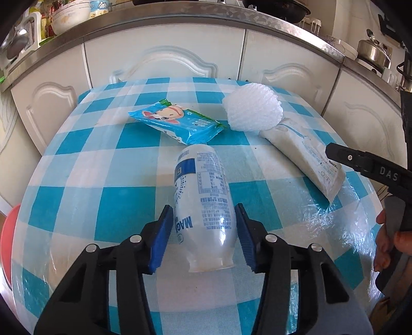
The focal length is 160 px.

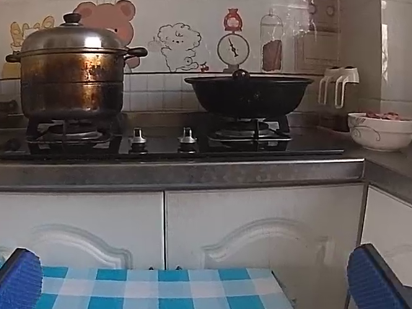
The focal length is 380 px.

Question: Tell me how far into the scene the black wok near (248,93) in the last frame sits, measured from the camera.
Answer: Estimated at 821 millimetres.

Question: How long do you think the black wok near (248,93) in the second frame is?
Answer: I make the black wok near (248,93) in the second frame about 254 millimetres.

